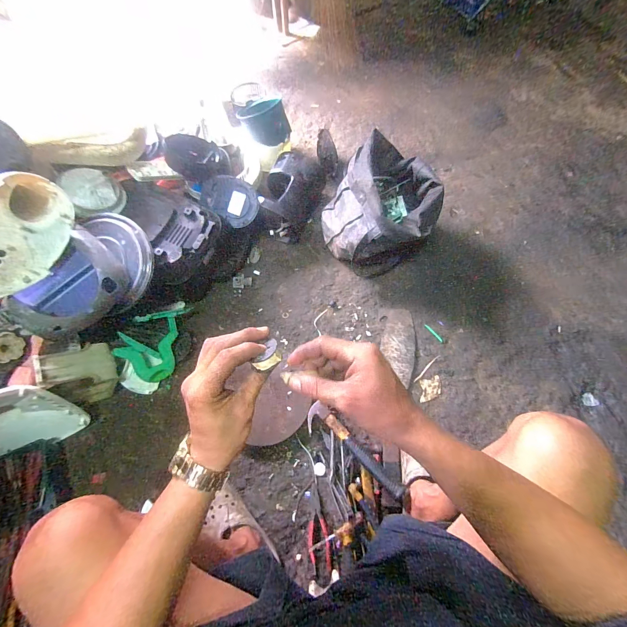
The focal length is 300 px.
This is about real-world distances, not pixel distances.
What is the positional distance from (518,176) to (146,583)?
4.769 feet

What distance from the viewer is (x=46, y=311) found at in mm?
646

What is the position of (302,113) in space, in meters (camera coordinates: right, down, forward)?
(-0.045, -0.861, 1.307)

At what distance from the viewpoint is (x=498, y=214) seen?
1.043 m

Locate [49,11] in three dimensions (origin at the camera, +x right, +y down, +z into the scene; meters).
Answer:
(-1.261, -1.444, 1.452)

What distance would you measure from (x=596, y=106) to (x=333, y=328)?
4.588 ft

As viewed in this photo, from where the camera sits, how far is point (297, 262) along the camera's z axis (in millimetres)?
1011

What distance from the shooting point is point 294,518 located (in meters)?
0.727

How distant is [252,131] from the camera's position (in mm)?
1035

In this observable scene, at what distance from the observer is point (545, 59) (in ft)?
4.289

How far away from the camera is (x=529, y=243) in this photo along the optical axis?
100.0 centimetres

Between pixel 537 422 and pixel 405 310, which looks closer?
pixel 537 422

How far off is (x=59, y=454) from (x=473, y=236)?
4.383ft

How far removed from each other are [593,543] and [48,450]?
3.291 feet

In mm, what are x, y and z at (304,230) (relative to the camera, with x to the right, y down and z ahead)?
(-31, -286, 1048)

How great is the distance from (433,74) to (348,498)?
1737 millimetres

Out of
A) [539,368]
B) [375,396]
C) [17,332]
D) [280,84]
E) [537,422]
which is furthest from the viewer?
[280,84]

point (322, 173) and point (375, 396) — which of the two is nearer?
point (375, 396)

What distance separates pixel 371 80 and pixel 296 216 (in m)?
0.847

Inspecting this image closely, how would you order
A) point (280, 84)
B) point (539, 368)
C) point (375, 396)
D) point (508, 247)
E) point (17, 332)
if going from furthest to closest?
point (280, 84)
point (508, 247)
point (539, 368)
point (17, 332)
point (375, 396)

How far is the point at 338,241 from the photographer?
93.1 cm

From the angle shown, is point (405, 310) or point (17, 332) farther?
point (405, 310)

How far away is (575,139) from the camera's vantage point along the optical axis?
1162 mm
